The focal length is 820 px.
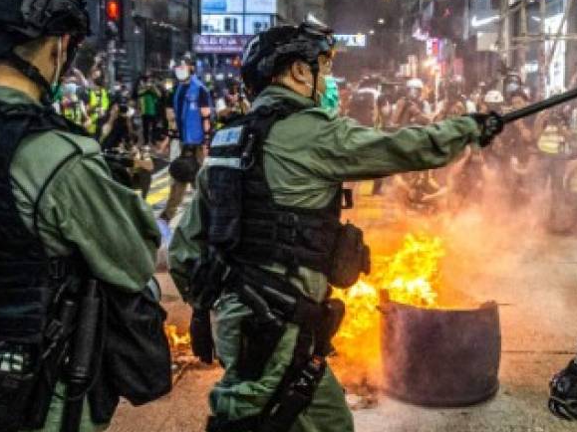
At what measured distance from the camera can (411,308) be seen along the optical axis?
4.21 meters

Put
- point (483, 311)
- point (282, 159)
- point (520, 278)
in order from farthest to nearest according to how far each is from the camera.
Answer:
point (520, 278)
point (483, 311)
point (282, 159)

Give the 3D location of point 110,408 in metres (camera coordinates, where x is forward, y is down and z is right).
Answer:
(2.33, 0.53, -0.49)

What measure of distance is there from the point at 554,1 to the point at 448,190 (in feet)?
43.3

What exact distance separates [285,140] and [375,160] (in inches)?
12.5

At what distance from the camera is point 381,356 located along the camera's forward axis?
4.47 meters

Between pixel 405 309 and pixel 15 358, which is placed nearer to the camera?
pixel 15 358

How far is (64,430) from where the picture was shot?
2.20 m

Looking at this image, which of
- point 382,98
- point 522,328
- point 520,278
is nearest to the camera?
point 522,328

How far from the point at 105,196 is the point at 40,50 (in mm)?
467

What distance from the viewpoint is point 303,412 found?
2.83 m

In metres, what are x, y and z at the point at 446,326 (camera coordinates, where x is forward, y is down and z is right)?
(4.17, 0.57, 0.82)

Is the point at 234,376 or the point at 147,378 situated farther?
the point at 234,376

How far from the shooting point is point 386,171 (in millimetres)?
2742

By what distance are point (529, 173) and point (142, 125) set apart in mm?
9937

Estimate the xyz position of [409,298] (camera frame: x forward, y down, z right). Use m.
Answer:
(4.67, 0.47, 0.69)

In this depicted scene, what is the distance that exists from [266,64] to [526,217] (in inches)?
300

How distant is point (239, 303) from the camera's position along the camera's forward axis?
2.85 metres

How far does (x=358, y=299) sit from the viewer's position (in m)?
5.02

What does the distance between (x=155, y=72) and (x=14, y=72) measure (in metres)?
16.4

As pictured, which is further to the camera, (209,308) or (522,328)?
(522,328)

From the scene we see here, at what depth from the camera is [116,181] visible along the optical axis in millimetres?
2238

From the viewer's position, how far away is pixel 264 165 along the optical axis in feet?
9.30
